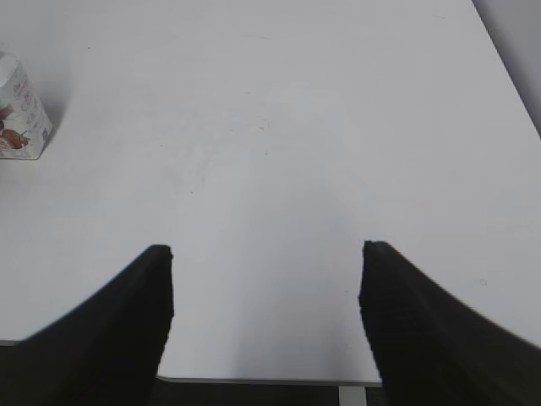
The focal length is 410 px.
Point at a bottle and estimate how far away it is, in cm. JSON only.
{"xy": [18, 117], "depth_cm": 40.4}
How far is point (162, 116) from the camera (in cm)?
48.2
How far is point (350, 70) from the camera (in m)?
0.543
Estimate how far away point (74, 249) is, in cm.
37.7
